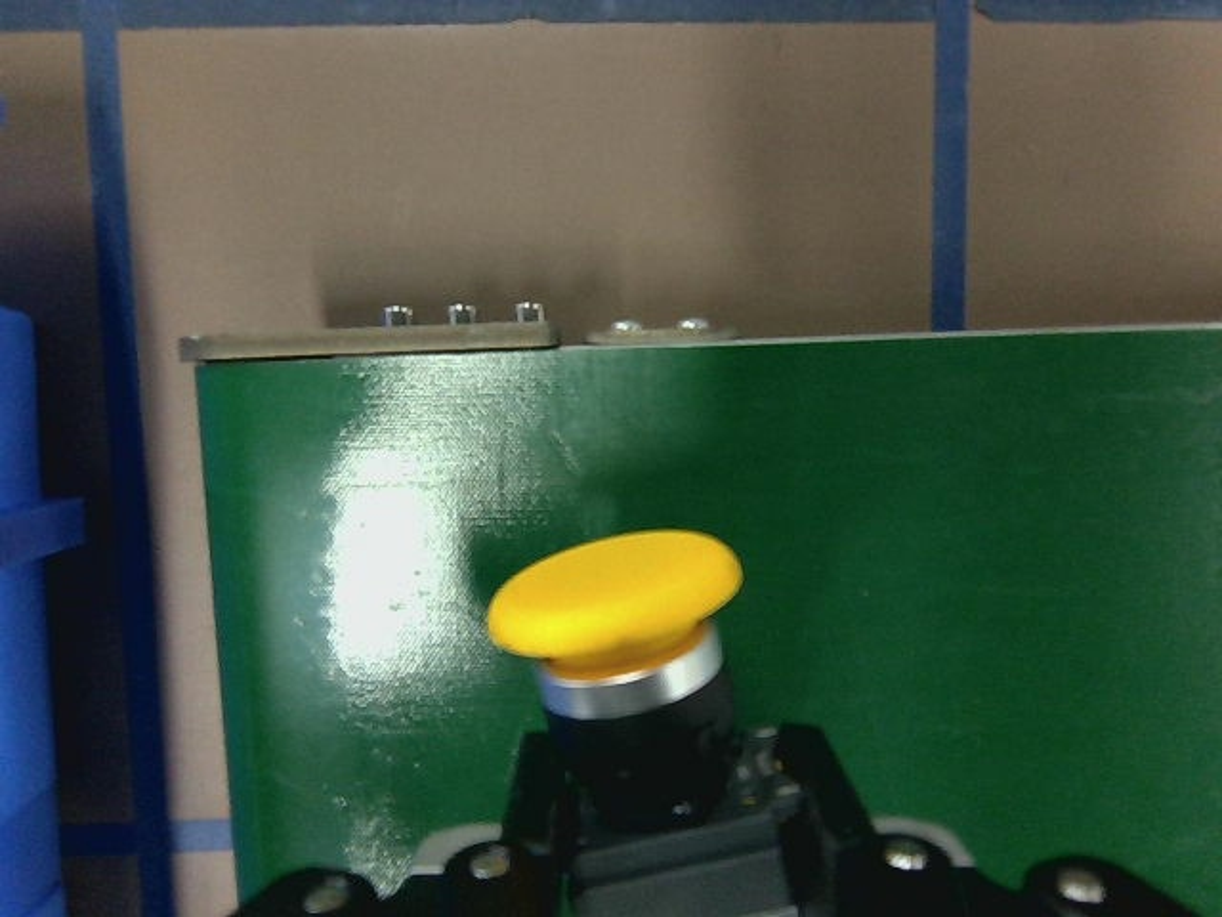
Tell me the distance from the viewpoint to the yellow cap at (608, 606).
136 mm
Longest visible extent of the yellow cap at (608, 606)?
42 mm
